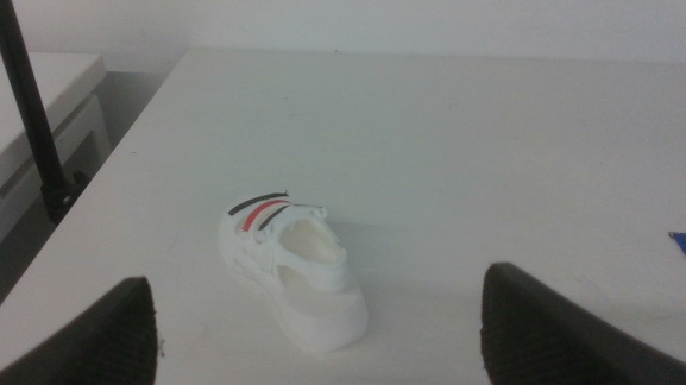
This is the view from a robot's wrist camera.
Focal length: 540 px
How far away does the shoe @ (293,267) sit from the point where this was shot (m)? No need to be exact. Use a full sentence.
The shoe @ (293,267) has a depth from the camera of 0.28 metres.

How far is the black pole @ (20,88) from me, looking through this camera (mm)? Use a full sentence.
The black pole @ (20,88) has a depth from the camera of 448 millimetres.

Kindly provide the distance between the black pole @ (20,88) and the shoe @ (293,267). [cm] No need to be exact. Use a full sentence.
The black pole @ (20,88) and the shoe @ (293,267) sit about 31 centimetres from each other.

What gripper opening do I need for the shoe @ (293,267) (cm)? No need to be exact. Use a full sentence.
Measured across, the shoe @ (293,267) comes to 5 centimetres.

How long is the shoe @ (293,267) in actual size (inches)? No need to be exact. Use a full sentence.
Judging from the image, the shoe @ (293,267) is about 4 inches long.

